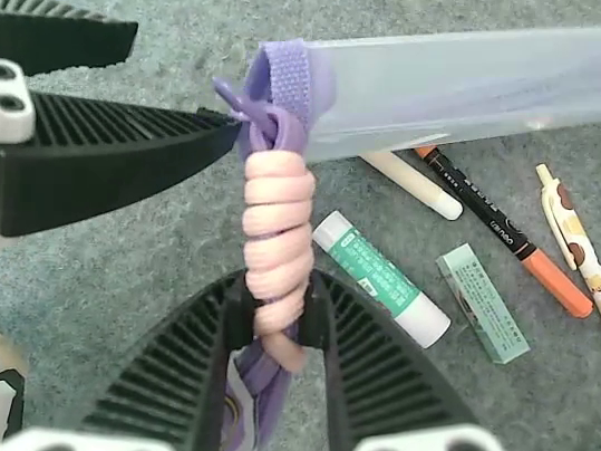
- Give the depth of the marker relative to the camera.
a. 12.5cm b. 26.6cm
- b. 26.6cm
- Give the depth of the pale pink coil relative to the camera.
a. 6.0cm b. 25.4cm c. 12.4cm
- c. 12.4cm
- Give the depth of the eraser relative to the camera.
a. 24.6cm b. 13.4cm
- a. 24.6cm
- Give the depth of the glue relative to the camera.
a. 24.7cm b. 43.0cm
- a. 24.7cm
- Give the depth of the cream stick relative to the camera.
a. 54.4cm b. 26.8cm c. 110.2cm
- b. 26.8cm
